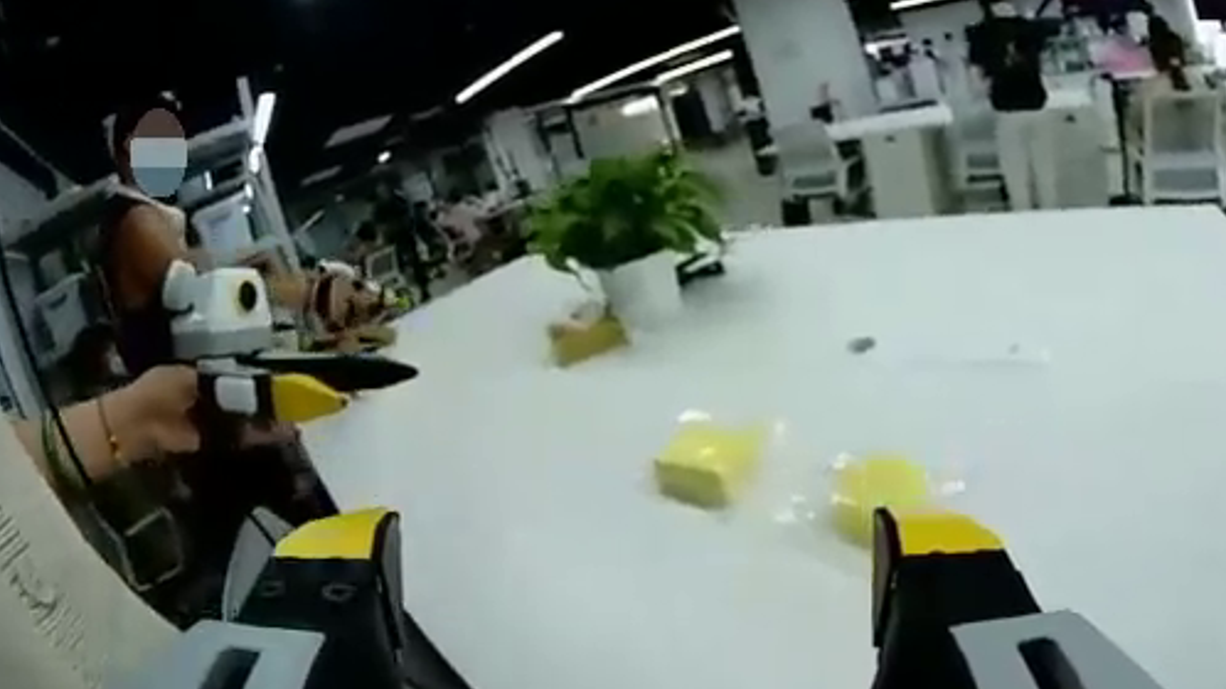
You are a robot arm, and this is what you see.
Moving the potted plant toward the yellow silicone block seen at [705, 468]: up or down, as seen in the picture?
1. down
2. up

1

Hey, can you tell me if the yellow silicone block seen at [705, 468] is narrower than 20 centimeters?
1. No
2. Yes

2

